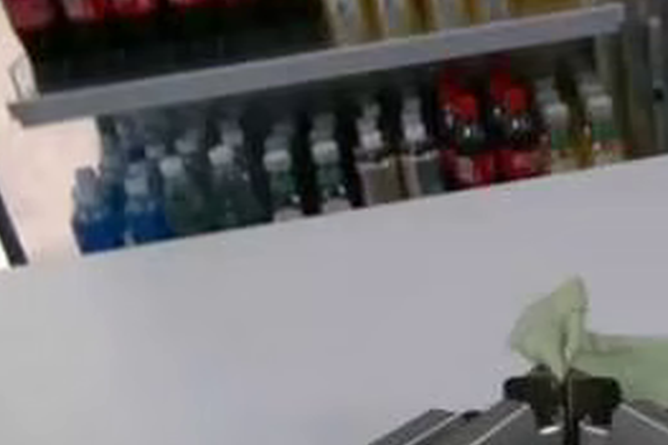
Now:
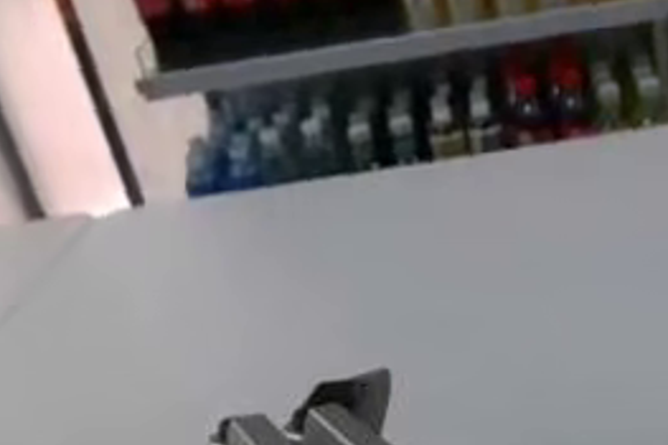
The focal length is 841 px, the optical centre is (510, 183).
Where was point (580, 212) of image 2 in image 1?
[600, 274]
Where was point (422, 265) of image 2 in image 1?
[400, 356]
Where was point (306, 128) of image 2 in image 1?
[215, 156]
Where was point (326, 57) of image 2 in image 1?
[237, 75]
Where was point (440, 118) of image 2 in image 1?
[370, 143]
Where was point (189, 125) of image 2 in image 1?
[75, 155]
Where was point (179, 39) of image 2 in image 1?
[61, 54]
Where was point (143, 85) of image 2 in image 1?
[18, 108]
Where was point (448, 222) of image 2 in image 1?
[426, 291]
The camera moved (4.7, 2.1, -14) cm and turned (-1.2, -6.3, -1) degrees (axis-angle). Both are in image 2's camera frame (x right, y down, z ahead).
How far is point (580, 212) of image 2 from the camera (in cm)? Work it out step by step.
Same point in image 1: (600, 274)
Lens distortion: small
Without the rotation = (600, 274) rotated by (1.2, 6.3, 1) degrees = (693, 260)
Parallax in x = 693 - 580 = 113 px
Pixels from centre = 693 - 510 = 183 px
Depth = (focal length · move right - pixels from centre · move ahead) / parallax = (841 · 4.7 - 183 · (-14)) / 113 = (3952.7 - (-2562)) / 113 = 6514.7 / 113 = 57.7 cm
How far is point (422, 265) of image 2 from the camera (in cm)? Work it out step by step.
Same point in image 1: (400, 356)
Lens distortion: small
Without the rotation = (400, 356) rotated by (1.2, 6.3, 1) degrees = (491, 335)
Parallax in y = 335 - 265 = 70 px
Pixels from centre = 335 - 183 = 152 px
Depth = (focal length · move down - pixels from centre · move ahead) / parallax = (841 · 2.1 - 152 · (-14)) / 70 = (1766.1 - (-2128)) / 70 = 3894.1 / 70 = 55.6 cm
